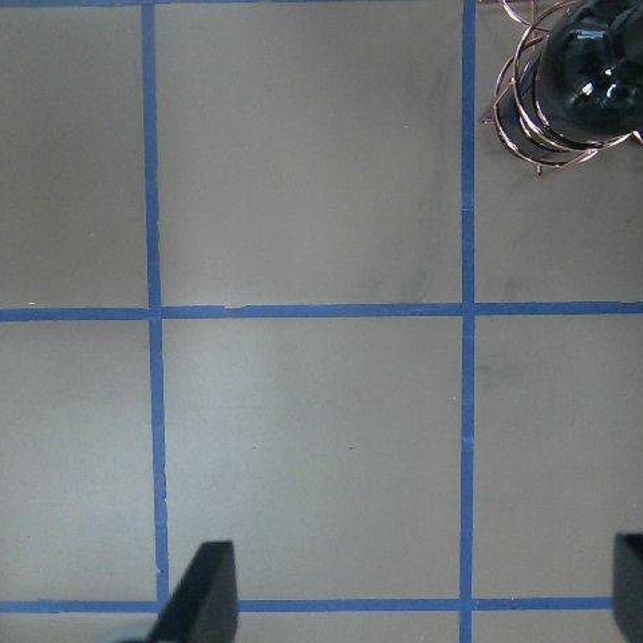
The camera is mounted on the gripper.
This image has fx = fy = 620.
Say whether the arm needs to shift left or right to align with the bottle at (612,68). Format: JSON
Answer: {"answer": "right"}
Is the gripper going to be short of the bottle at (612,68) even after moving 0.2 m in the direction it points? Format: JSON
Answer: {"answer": false}
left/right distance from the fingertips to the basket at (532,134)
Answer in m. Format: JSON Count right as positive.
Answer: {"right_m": 0.086}
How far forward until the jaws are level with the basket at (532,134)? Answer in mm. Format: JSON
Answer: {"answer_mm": 242}
